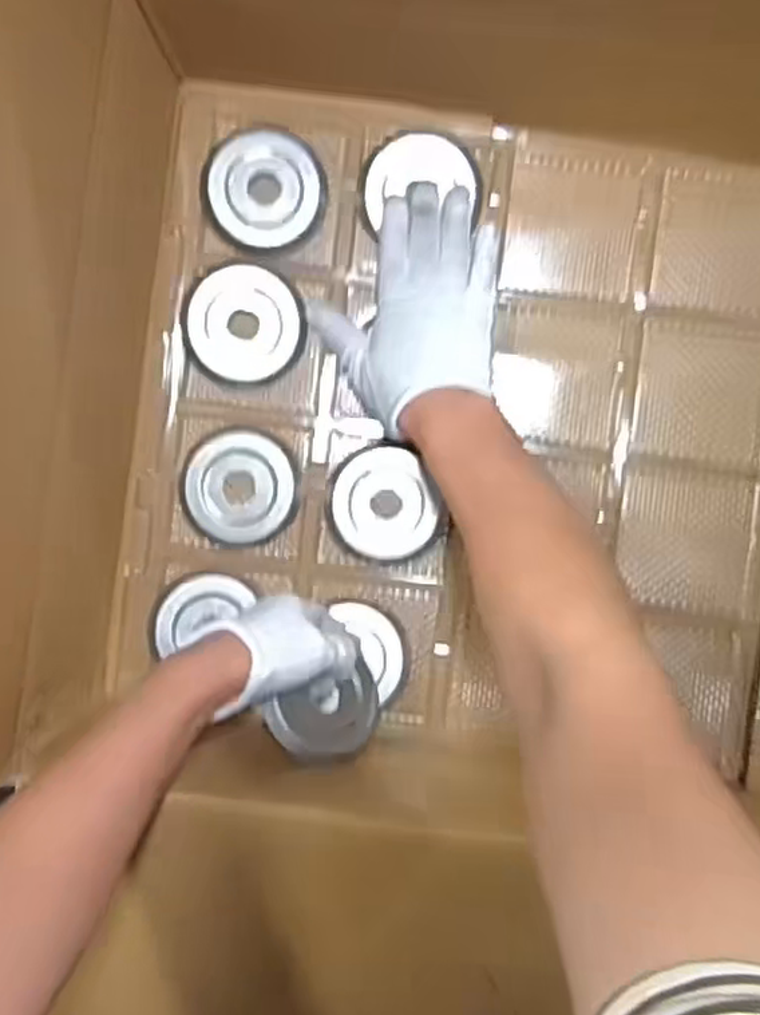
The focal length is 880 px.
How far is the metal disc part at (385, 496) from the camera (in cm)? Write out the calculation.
Edge pixels: (383, 441), (383, 565)
True span ~ 8.5 cm
Apparent span = 565 - 441 = 124 px
Distance = focal length * true span / apparent span = 880 * 8.5 / 124 = 60.3 cm
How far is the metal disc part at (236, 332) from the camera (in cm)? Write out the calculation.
Edge pixels: (180, 323), (307, 323)
True span ~ 8.4 cm
Apparent span = 307 - 180 = 127 px
Distance = focal length * true span / apparent span = 880 * 8.4 / 127 = 58.2 cm
